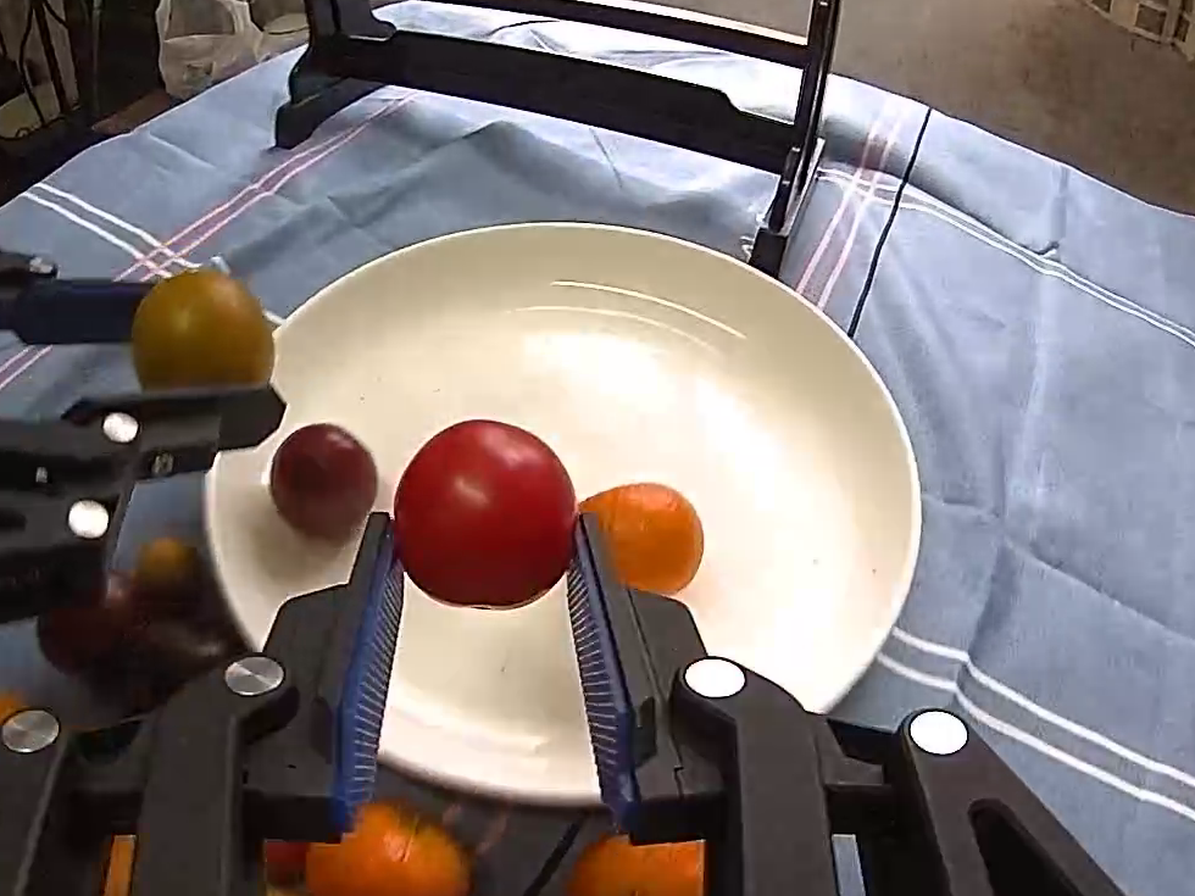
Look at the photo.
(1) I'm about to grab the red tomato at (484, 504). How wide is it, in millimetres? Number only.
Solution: 28
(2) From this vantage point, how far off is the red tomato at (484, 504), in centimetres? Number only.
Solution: 10.8
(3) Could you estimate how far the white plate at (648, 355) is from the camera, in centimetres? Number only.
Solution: 32.4
